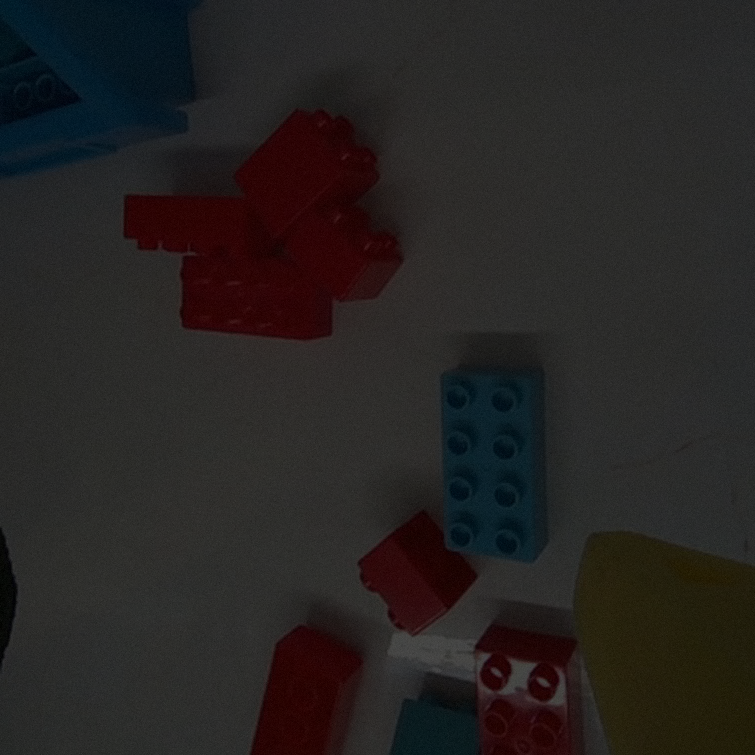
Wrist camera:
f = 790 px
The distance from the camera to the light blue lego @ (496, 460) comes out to 10 inches.
